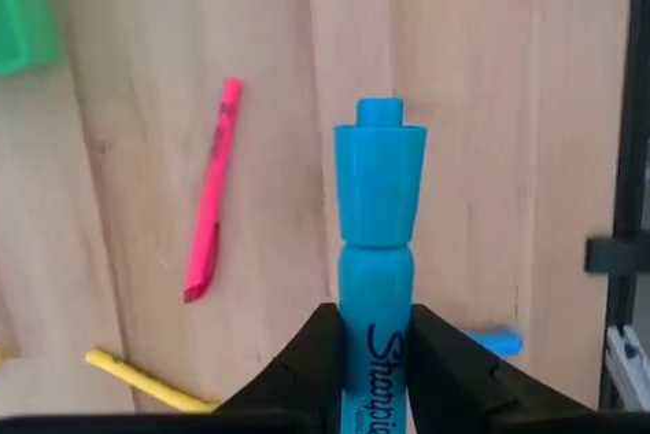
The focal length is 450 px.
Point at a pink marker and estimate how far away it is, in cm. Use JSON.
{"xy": [205, 241], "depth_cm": 27.3}
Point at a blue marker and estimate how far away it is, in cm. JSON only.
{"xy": [379, 144], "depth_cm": 8.3}
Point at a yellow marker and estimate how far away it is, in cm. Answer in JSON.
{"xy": [122, 371], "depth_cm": 28.8}
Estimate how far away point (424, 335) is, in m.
0.087
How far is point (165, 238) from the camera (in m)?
0.278
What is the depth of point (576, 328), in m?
0.322
